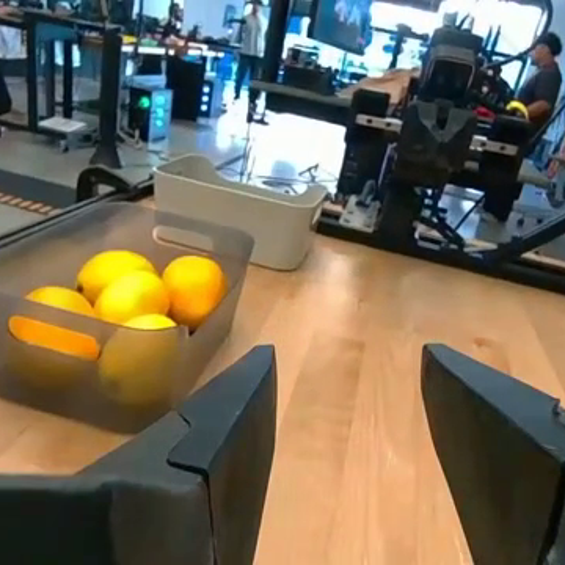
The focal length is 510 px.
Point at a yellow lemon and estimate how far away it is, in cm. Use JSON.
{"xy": [134, 297], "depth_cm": 36.3}
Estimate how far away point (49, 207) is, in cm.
294.6
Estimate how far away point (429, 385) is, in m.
0.10
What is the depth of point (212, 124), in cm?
502.9
